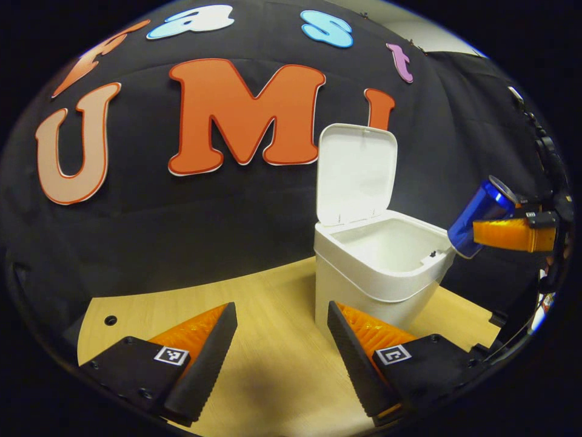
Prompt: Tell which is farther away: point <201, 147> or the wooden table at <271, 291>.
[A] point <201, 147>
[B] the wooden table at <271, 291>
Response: B

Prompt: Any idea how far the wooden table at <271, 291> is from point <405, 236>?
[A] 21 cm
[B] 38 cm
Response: B

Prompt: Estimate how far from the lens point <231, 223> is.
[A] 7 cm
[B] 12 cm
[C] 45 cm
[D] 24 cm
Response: C

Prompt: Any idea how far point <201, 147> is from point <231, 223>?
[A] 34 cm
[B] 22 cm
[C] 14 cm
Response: B

